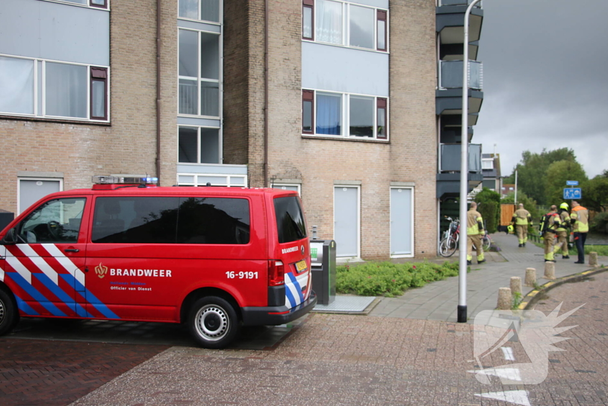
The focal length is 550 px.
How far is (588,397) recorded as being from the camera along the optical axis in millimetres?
5301

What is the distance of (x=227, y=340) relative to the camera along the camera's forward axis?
279 inches

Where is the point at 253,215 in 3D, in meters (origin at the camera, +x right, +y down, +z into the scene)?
(-0.65, 0.16, 7.10)

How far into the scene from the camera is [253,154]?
643 inches

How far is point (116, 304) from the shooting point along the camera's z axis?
741cm

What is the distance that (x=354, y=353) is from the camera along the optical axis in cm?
697

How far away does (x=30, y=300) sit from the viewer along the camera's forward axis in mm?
7653

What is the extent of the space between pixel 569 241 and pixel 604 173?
36.4 metres

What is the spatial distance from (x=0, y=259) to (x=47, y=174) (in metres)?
7.13

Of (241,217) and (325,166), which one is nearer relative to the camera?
(241,217)

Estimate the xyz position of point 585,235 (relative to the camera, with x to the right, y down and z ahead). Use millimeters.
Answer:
(8972, 1027, 17635)

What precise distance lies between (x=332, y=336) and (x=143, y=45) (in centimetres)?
1120

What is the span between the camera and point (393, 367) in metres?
6.35

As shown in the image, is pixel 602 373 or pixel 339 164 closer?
pixel 602 373

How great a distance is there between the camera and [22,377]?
19.4 feet

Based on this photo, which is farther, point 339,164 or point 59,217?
point 339,164

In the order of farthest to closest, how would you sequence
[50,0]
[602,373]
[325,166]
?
[325,166] → [50,0] → [602,373]

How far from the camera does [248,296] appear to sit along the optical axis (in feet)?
23.1

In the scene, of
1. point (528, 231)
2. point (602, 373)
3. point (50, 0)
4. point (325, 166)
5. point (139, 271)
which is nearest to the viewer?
point (602, 373)

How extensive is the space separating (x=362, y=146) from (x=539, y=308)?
8.91 metres

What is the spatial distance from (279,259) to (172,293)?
1498 millimetres

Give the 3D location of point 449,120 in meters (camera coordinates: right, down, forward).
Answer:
(5.58, -3.18, 21.22)

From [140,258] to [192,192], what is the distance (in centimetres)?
110
